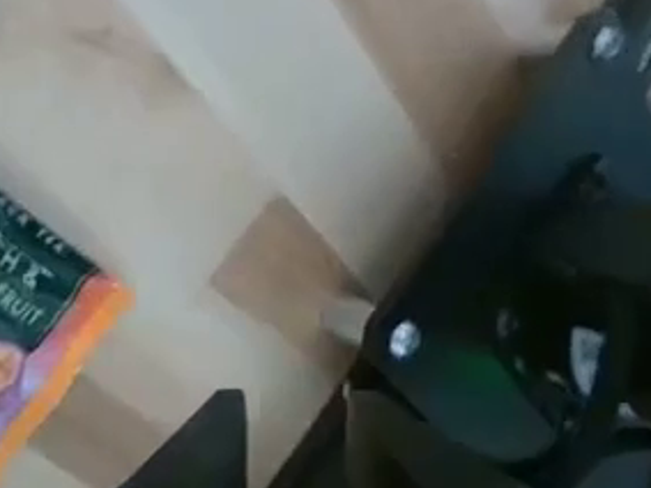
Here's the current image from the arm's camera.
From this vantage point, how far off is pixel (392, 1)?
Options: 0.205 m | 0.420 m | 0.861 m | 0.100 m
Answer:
0.205 m
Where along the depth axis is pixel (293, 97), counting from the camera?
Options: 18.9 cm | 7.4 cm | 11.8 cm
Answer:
18.9 cm
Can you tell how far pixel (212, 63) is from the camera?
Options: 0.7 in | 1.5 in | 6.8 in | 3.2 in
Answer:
6.8 in
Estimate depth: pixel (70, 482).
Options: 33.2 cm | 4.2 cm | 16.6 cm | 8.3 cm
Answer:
16.6 cm
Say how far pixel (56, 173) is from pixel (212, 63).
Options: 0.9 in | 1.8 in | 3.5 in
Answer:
1.8 in
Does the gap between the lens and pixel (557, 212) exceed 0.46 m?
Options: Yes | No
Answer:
No
